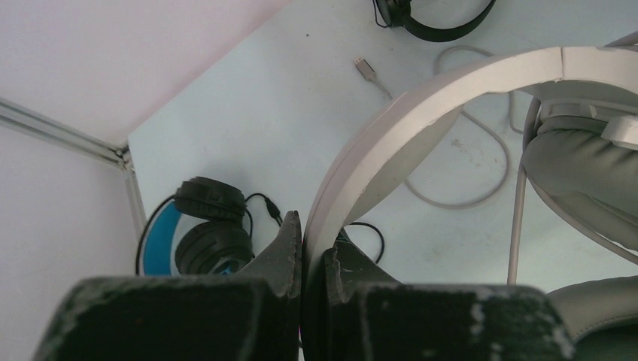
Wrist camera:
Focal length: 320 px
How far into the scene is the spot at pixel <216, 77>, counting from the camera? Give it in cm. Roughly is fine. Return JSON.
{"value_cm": 64}
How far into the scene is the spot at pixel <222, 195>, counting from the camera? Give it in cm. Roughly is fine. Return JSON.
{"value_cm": 44}
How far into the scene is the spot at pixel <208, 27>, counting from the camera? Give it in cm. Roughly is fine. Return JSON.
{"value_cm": 60}
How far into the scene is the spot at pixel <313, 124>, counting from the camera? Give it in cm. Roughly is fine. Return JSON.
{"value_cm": 52}
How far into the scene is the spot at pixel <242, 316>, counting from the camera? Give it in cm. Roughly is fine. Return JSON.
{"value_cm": 3}
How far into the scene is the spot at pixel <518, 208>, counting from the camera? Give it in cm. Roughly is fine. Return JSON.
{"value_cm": 36}
